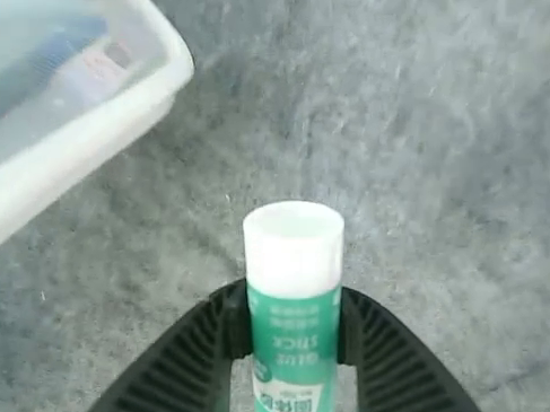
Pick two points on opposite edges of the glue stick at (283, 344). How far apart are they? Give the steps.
Physical span: about 2.0 cm
Edges: (253, 344), (337, 344)
Span in the image = 337 - 253 = 84 px
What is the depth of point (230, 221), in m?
0.264
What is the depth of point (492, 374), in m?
0.289
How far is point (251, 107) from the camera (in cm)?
25.7
